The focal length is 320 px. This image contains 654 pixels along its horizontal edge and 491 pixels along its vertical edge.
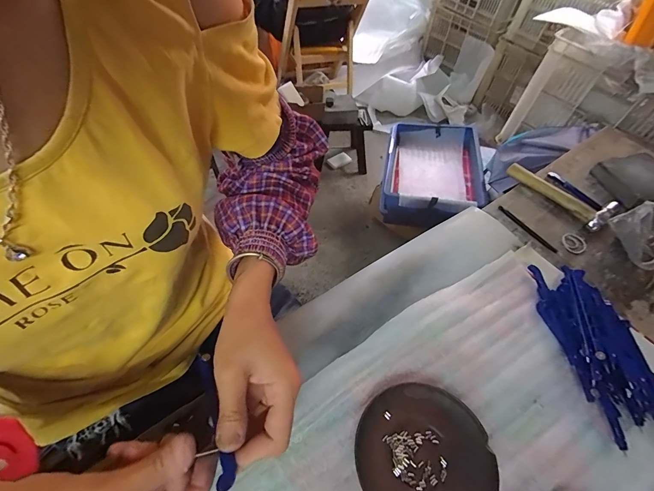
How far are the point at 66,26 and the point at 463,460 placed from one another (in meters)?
0.402

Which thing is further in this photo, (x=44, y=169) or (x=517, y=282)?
(x=517, y=282)

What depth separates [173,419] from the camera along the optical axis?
0.962 ft

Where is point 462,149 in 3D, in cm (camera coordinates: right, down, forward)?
(47.1, -33.2, 112.3)

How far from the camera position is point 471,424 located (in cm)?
29.2

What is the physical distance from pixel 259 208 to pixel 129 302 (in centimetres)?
14.2

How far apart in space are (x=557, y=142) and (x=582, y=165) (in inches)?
13.87

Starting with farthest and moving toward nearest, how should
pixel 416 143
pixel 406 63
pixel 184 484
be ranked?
pixel 406 63 → pixel 416 143 → pixel 184 484

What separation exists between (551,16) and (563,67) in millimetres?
217

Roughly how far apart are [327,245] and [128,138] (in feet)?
3.262

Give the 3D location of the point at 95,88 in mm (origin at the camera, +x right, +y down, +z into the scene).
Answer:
(-129, -87, 179)

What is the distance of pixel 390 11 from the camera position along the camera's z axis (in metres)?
1.800

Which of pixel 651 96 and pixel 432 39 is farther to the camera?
pixel 432 39

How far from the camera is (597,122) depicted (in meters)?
0.927

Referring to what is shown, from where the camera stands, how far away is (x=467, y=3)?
157.8 cm

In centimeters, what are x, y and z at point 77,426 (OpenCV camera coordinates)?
(-27.2, 19.8, 35.3)

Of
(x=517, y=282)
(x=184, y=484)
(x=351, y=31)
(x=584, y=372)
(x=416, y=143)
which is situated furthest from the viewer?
(x=351, y=31)

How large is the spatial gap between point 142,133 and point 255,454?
0.751ft

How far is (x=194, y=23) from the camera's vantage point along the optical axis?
19.8 centimetres

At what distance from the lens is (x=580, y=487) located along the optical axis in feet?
0.907

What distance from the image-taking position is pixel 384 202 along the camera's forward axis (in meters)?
0.982

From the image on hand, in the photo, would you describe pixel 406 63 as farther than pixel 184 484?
Yes

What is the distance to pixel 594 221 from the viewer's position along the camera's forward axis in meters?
0.455
